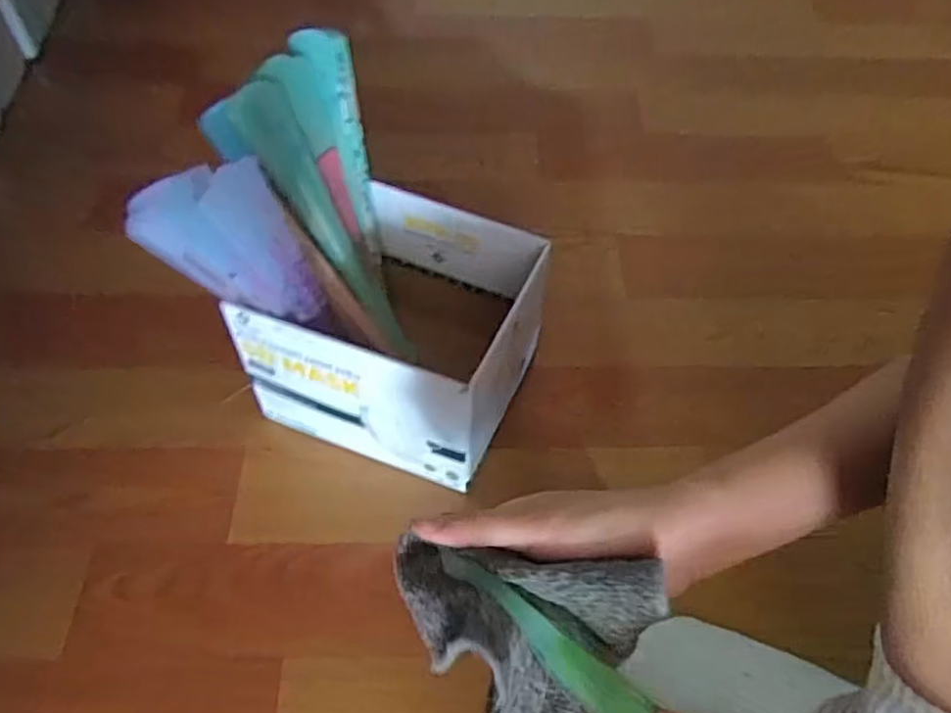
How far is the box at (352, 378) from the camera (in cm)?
54.0
